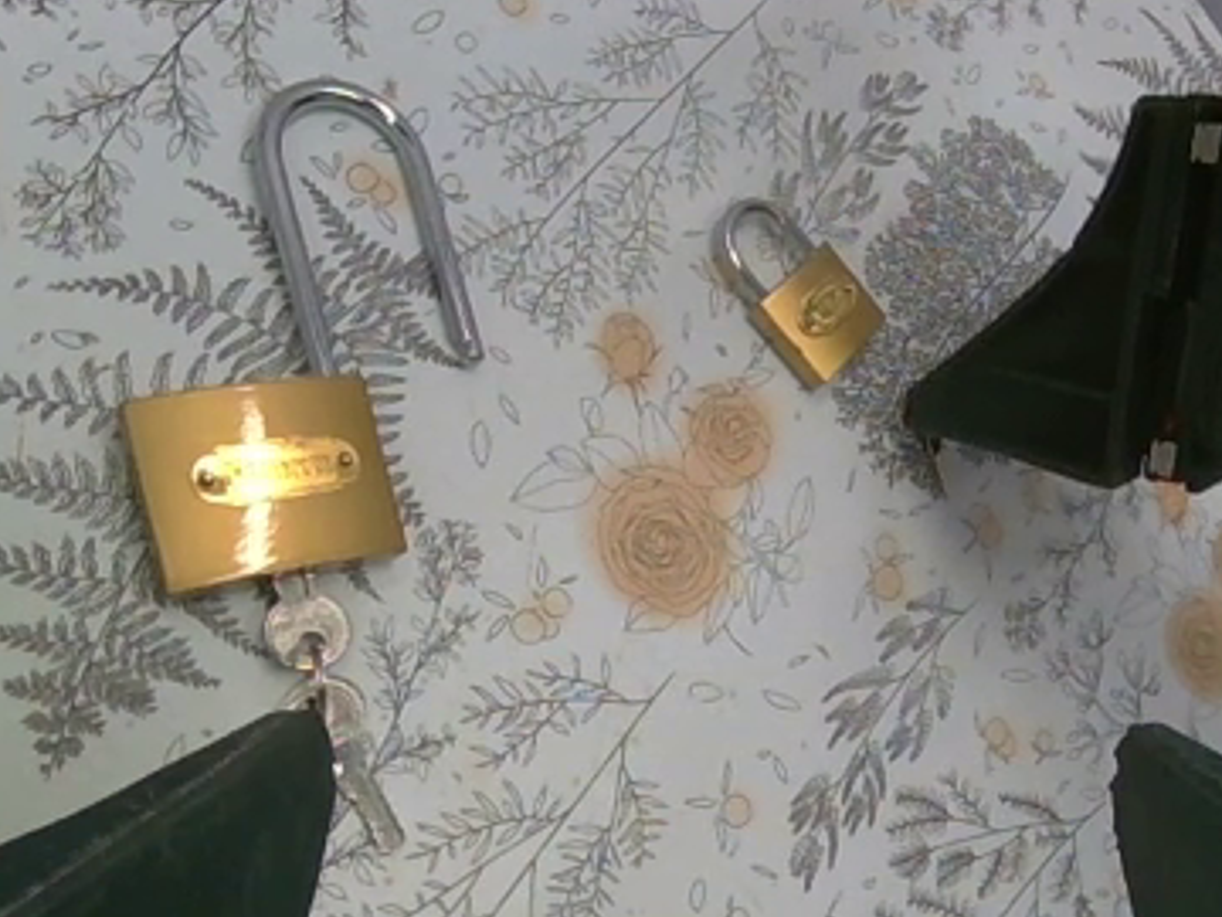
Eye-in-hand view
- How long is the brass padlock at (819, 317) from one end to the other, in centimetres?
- 6 centimeters
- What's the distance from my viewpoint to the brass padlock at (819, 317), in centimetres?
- 40 centimeters
